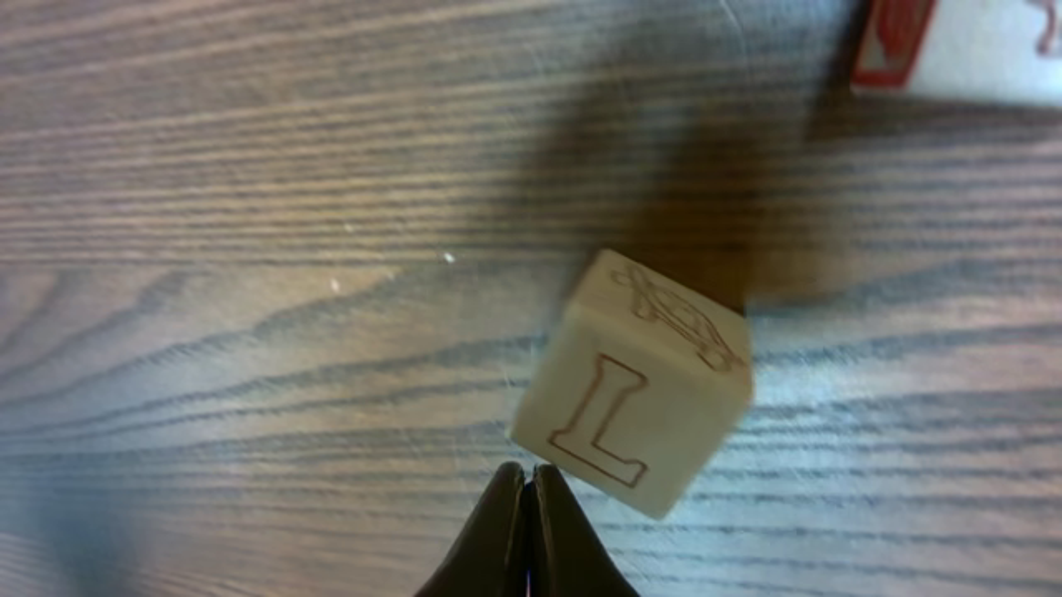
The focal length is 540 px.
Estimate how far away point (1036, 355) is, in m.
0.090
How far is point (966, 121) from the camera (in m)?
0.081
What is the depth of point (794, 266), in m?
0.097
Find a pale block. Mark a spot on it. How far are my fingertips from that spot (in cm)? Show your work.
Where the fingertips would meet: at (525, 493), depth ≈ 9.5 cm
Pale block: at (639, 392), depth ≈ 8.3 cm
Ahead = object depth - fingertip depth = 8.3 - 9.5 = -1.2 cm
Right of the fingertips ≈ 1.8 cm
Down from the fingertips ≈ -2.0 cm
Distance = sqrt(ahead^2 + right^2 + down^2) = sqrt((-1.2)^2 + 1.8^2 + (-2.0)^2) = 2.9 cm
